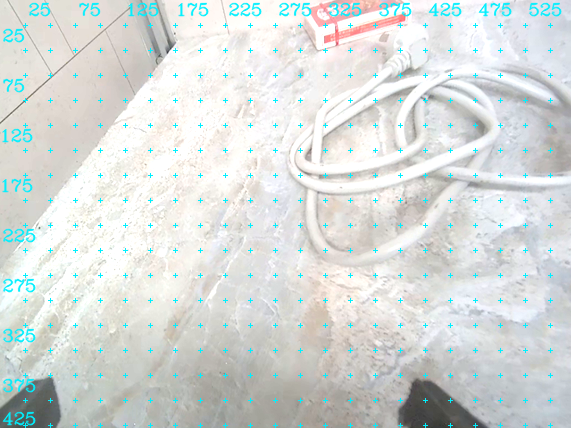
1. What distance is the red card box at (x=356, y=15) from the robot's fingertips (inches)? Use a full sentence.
The gap between the jaw tips and the red card box at (x=356, y=15) is about 13.7 in.
